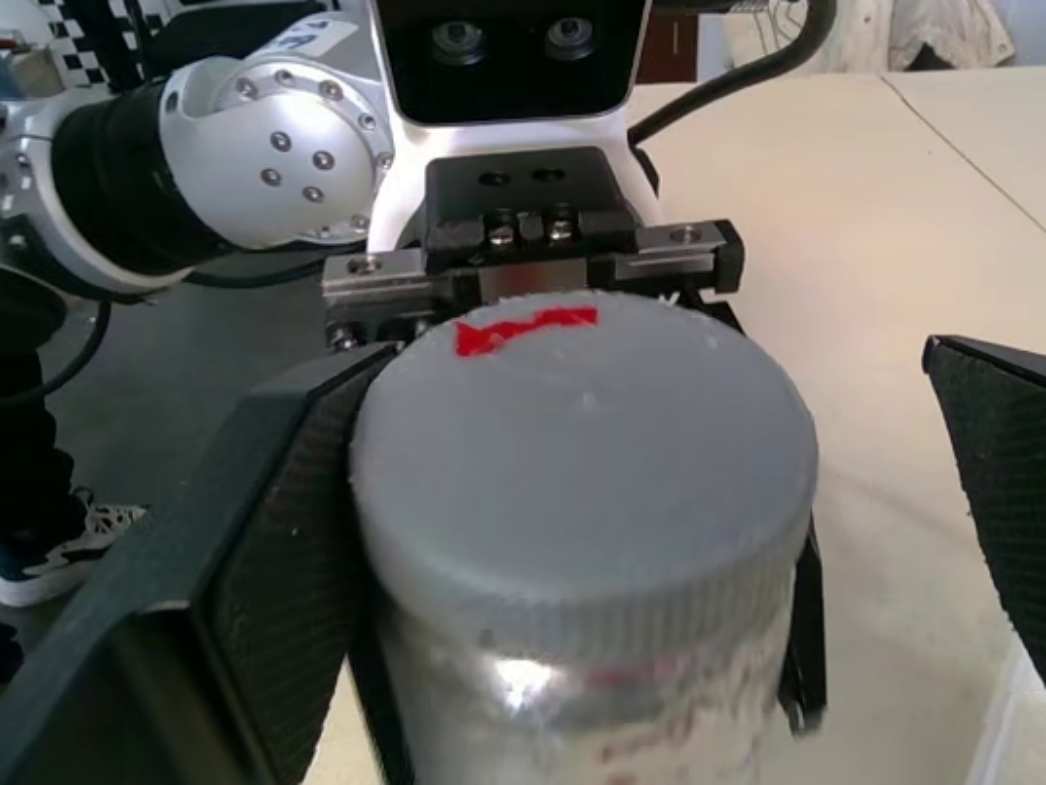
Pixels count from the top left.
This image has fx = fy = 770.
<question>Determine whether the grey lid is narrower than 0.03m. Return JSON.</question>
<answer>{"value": false}</answer>
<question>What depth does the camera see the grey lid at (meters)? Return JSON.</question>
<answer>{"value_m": 0.071}</answer>
